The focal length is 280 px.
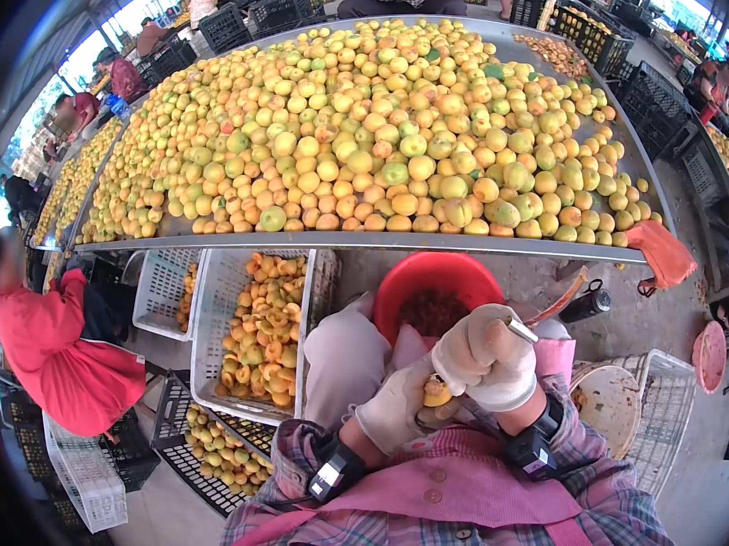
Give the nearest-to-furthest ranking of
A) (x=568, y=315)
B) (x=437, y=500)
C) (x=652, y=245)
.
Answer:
(x=437, y=500), (x=652, y=245), (x=568, y=315)

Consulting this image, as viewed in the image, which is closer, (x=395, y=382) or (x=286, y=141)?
(x=395, y=382)

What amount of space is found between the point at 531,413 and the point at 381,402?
6.19 inches

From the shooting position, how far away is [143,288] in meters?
0.78

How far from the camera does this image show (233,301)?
83.9 cm

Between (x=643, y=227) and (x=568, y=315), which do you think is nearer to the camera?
(x=643, y=227)

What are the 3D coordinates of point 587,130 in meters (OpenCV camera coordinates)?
(0.628, -0.420, 0.533)

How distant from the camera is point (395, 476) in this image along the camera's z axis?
0.733ft

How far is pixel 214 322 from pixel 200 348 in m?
0.09

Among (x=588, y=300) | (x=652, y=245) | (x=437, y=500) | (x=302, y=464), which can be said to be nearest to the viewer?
(x=437, y=500)

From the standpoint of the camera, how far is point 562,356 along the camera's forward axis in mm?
326

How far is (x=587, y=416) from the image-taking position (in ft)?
1.87

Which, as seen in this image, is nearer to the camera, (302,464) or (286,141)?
(302,464)

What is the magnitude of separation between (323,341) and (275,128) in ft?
1.58

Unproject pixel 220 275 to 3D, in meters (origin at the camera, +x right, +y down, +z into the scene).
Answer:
(-0.444, 0.007, 0.781)

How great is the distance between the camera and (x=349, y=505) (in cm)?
19.5

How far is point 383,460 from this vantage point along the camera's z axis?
0.27m

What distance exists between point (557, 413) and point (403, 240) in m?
0.34

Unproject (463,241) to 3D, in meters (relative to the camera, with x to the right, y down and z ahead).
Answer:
(0.161, -0.052, 0.435)

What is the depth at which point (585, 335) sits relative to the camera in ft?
2.33

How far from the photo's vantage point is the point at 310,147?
0.53 m

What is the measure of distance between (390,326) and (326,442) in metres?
0.40

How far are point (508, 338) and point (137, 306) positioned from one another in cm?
109.2
